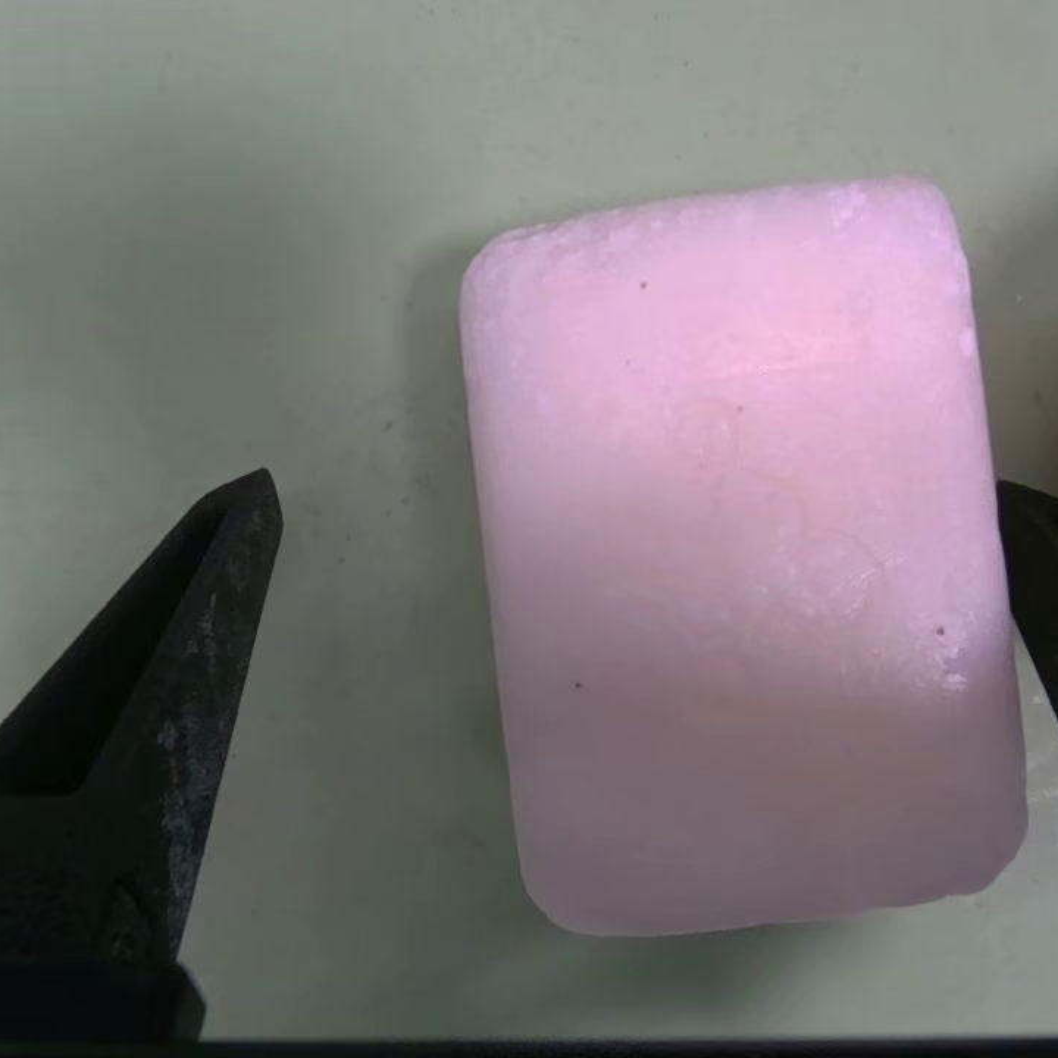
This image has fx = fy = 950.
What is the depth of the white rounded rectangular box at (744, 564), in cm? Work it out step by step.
Actual span ≈ 8.3 cm
Edge pixels: (704, 197), (784, 920)
Apparent span = sqrt((784 - 704)^2 + (920 - 197)^2) = 727 px
Distance = focal length * actual span / apparent span = 950 * 8.3 / 727 = 10.8 cm
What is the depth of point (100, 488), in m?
0.137
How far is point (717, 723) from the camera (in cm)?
10.6
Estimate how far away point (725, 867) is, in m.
0.107
